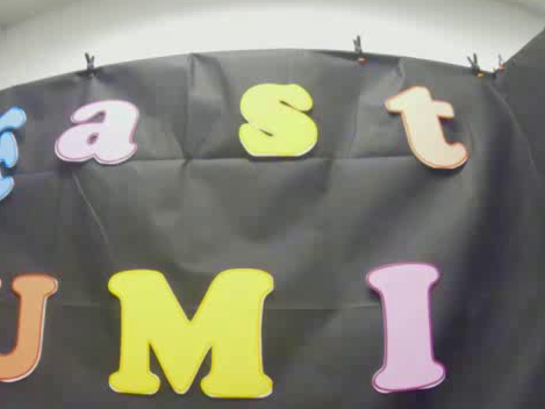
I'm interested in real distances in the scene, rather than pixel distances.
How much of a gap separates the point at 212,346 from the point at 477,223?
68.5cm

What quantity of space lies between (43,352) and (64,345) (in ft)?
0.191

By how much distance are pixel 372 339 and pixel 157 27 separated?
5.511 feet

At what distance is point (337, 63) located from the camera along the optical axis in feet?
3.412

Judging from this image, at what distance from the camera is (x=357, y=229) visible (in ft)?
2.635

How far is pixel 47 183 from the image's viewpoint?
814mm

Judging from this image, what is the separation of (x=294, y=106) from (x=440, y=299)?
0.628 meters

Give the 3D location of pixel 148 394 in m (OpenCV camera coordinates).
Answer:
(-0.241, 0.427, 0.618)

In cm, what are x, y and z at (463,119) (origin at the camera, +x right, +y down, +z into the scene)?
(54.4, -30.2, 92.2)

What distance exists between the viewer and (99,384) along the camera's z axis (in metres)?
0.614

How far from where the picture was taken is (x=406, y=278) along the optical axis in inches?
29.10

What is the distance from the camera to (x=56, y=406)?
1.884 ft

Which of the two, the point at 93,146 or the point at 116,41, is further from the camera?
the point at 116,41

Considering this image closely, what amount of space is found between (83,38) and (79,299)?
1.524m

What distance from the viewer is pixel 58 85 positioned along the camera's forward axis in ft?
3.177

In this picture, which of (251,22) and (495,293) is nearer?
(495,293)

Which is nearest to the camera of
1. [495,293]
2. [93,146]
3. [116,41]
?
[495,293]

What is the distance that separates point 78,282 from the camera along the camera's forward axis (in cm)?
71.3

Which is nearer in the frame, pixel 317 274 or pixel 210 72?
pixel 317 274

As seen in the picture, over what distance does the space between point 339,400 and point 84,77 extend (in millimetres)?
1213

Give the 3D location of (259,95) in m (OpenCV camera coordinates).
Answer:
(-0.021, -0.333, 0.957)

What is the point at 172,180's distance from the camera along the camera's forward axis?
843 millimetres

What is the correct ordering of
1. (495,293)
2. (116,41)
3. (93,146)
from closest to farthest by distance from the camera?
1. (495,293)
2. (93,146)
3. (116,41)
